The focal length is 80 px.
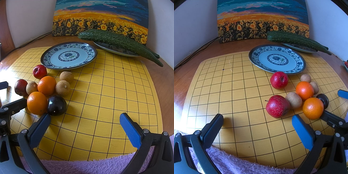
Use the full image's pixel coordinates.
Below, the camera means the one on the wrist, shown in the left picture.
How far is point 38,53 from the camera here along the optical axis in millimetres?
231

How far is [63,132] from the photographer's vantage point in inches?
3.77

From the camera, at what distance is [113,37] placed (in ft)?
0.64

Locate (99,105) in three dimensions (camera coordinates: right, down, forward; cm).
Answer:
(2.0, 2.9, 12.4)

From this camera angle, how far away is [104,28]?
0.30 meters

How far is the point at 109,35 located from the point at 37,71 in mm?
211

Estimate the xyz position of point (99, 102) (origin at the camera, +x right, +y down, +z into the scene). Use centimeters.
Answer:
(2.0, 2.5, 12.7)

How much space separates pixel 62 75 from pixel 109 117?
3.99 inches

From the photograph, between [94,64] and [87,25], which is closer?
[94,64]

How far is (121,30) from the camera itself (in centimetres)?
28.7

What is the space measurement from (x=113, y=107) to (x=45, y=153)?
0.405 ft

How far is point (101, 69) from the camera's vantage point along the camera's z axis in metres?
0.18

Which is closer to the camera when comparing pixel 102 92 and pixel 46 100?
pixel 46 100

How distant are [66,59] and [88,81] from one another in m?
0.09

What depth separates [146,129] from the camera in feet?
0.19

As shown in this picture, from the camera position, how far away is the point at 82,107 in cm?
12.2

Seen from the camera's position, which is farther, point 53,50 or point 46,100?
point 53,50
